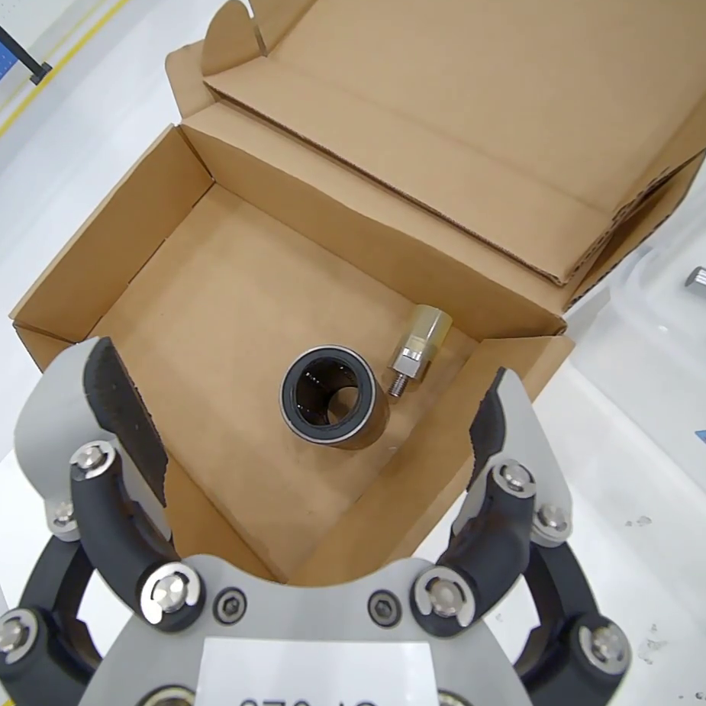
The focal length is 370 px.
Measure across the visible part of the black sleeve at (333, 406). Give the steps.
Physical span ≈ 4.9 cm
Opposite edges: (329, 446), (340, 347)
Span in pixels = sqrt((340 - 329)^2 + (446 - 347)^2) = 100 px
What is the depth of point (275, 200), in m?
0.28
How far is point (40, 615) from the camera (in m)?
0.06
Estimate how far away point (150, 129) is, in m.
1.42
